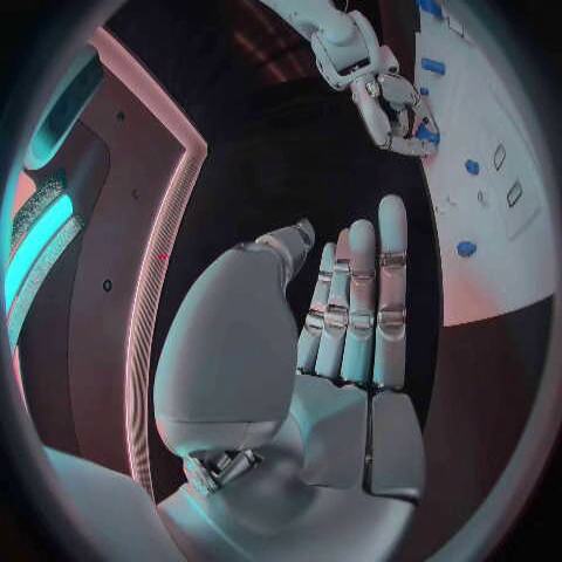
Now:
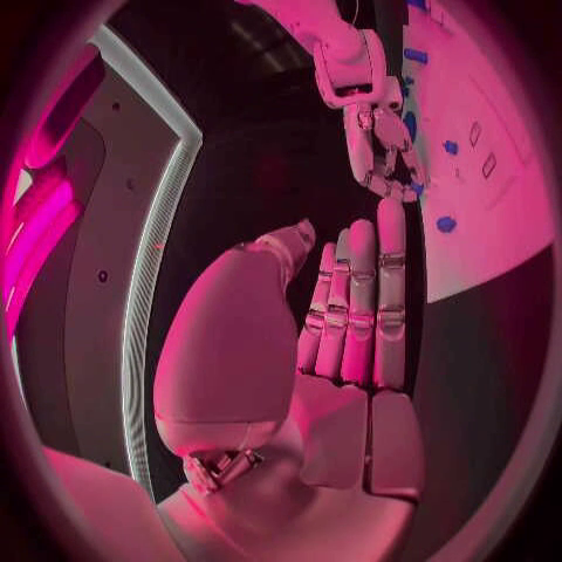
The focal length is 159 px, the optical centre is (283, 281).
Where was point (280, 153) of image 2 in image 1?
[286, 165]
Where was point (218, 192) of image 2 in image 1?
[223, 204]
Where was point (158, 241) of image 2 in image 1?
[163, 252]
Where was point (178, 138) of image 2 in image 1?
[183, 149]
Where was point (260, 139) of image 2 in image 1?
[265, 151]
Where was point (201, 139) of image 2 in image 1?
[206, 151]
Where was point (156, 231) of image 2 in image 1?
[161, 242]
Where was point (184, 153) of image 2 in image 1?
[189, 165]
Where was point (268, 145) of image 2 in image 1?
[274, 157]
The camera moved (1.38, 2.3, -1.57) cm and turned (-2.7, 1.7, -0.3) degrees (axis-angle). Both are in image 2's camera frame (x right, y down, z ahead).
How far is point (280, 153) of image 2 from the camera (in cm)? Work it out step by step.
In image 1: (286, 165)
Lens distortion: too large to triangulate
Depth: about 84.5 cm
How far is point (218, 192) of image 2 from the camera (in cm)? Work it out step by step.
In image 1: (223, 204)
Lens distortion: too large to triangulate
Depth: about 101.3 cm
